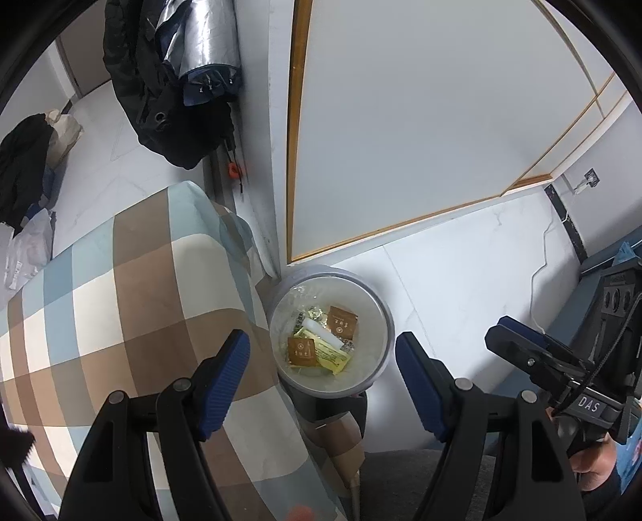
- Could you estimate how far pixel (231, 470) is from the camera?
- That's 12.0 cm.
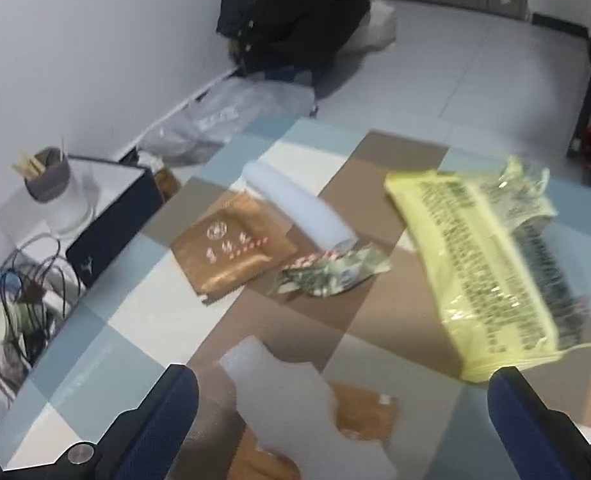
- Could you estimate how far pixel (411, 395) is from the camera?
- That's 15.8 cm.
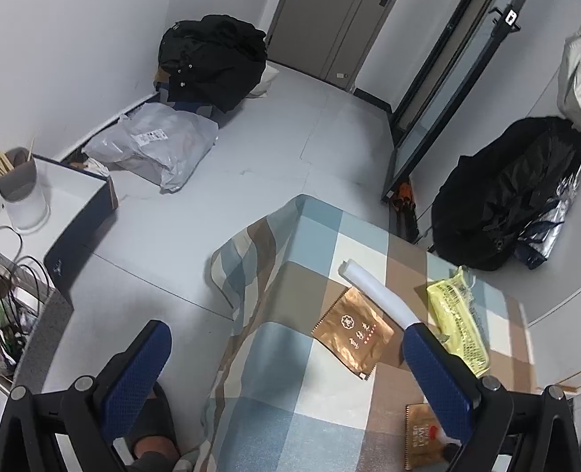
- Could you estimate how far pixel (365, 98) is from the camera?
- That's 207.5 cm.
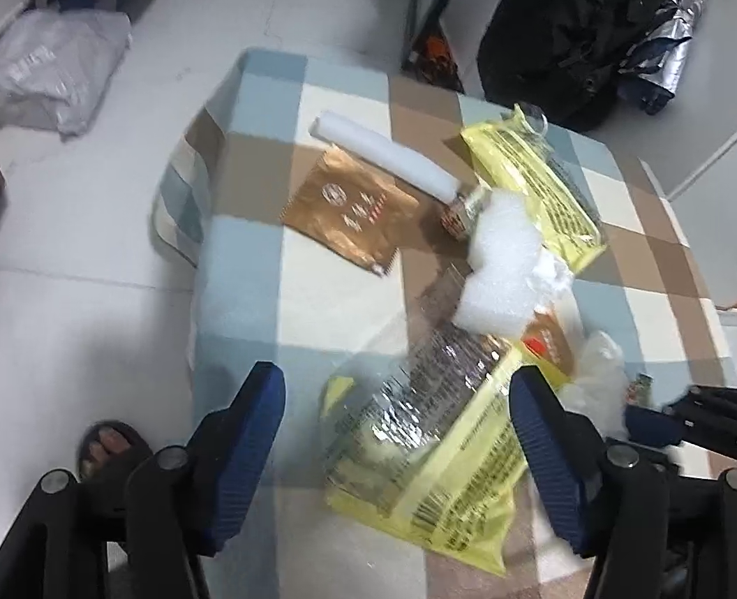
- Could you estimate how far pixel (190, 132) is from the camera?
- That's 36.7 cm.
